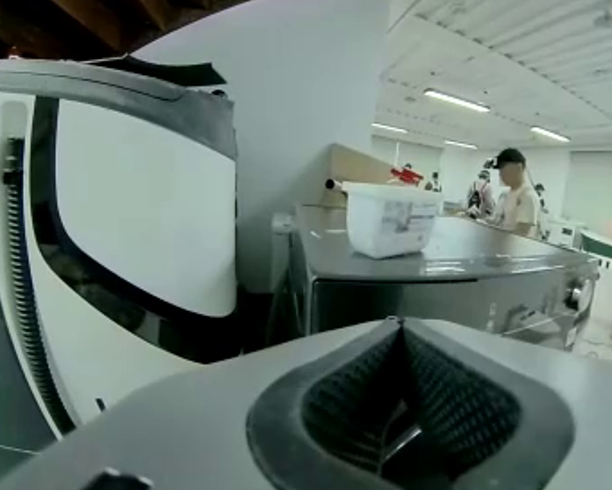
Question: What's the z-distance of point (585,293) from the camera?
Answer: 0.32 meters.

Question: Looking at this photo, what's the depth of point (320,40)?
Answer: 1.36 meters.

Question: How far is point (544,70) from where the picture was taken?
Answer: 1.83 meters.

